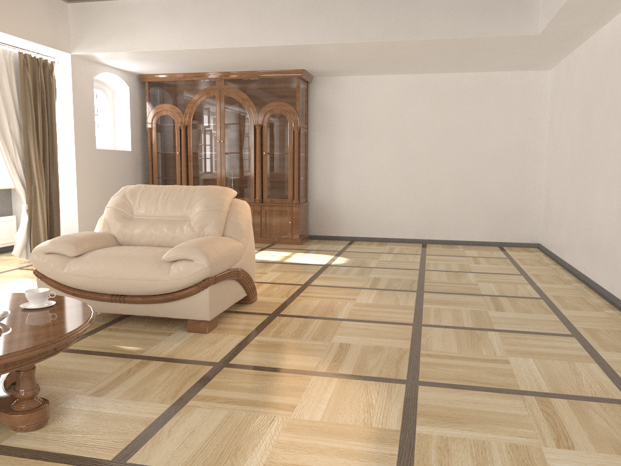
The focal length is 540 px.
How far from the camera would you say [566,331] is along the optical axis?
3495mm

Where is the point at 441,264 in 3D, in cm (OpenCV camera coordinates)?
(143, 35, 586)

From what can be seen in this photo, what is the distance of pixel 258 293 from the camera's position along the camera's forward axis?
175 inches

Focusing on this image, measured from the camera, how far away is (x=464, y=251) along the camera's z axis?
22.3 feet

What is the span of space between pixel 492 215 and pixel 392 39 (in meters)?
3.03

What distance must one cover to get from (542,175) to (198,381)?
588cm

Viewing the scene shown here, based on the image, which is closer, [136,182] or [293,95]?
[293,95]

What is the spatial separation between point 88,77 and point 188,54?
1.35 meters

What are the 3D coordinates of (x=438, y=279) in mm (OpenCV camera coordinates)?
(1215, 439, 5093)

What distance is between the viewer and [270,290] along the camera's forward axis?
4.59 metres

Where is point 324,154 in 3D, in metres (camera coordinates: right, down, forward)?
(0.19, -1.12, 7.65)

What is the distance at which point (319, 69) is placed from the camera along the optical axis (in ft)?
22.9

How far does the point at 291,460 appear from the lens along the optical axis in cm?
193

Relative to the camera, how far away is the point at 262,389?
2.55 metres

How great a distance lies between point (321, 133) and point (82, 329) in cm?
581

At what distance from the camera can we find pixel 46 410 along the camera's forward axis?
216 cm

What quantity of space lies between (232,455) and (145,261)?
1771 mm

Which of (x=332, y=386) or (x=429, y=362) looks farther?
(x=429, y=362)

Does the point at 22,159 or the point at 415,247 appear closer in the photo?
the point at 22,159

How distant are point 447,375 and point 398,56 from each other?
437 cm

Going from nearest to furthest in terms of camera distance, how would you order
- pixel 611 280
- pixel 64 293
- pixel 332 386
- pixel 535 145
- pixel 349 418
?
pixel 349 418 → pixel 332 386 → pixel 64 293 → pixel 611 280 → pixel 535 145

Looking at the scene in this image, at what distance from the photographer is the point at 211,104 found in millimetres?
7337

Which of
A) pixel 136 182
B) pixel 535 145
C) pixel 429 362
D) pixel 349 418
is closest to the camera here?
pixel 349 418
